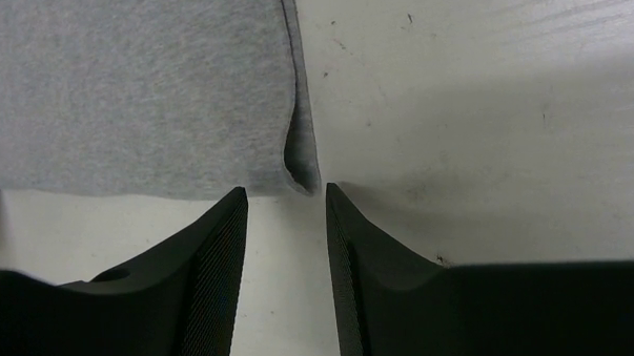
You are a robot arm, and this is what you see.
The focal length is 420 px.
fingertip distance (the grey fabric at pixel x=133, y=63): 4.8 in.
